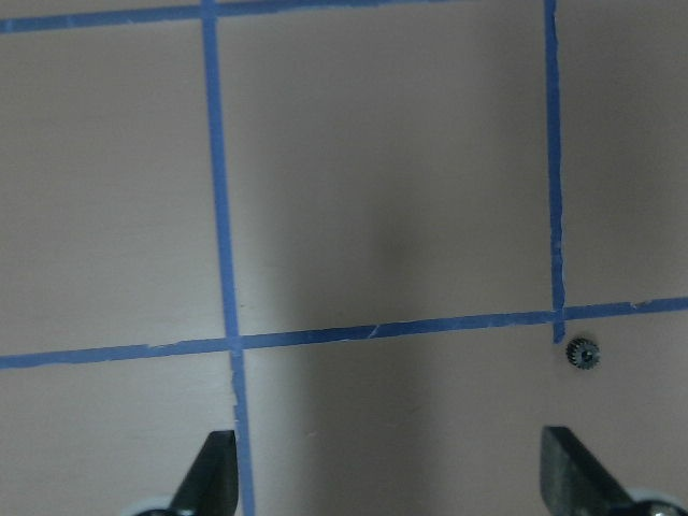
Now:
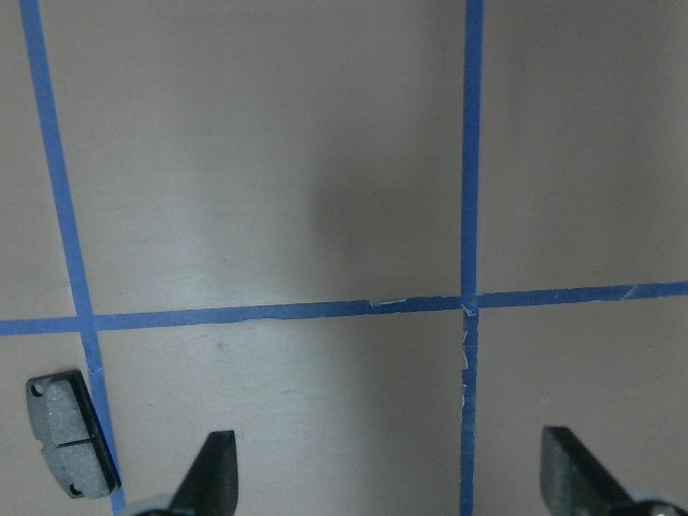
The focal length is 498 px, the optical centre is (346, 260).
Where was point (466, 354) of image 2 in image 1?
[234, 391]
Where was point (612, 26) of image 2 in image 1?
[323, 116]
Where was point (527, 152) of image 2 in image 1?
[267, 215]
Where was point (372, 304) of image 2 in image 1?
[149, 348]
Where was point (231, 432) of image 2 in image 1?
on the gripper
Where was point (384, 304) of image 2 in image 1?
[159, 347]
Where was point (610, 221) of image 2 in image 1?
[346, 270]
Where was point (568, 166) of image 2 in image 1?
[303, 225]
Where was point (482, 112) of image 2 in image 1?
[226, 184]
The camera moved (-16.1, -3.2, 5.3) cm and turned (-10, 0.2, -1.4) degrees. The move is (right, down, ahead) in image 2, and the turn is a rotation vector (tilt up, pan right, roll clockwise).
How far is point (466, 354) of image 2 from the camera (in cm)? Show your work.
Match in image 1: (234, 391)
Lens distortion: small
Without the rotation = (234, 391) rotated by (10, -0.2, 1.4) degrees = (233, 299)
Disparity in x = 233 − 466 = -233 px
Pixels from centre = 233 − 346 = -113 px
Depth = (focal length × move right − pixels from centre × move ahead) ÷ disparity = (498 × (-16.1) − (-113) × 5.3) ÷ (-233) = (-8017.8 − (-598.9)) ÷ (-233) = -7418.9 ÷ (-233) = 31.8 cm
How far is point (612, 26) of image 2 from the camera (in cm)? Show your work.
Match in image 1: (323, 116)
Lens distortion: small
Without the rotation = (323, 116) rotated by (10, -0.2, 1.4) degrees = (324, 15)
Disparity in x = 324 − 612 = -288 px
Pixels from centre = 324 − 346 = -22 px
Depth = (focal length × move right − pixels from centre × move ahead) ÷ disparity = (498 × (-16.1) − (-22) × 5.3) ÷ (-288) = (-8017.8 − (-116.6)) ÷ (-288) = -7901.2 ÷ (-288) = 27.4 cm
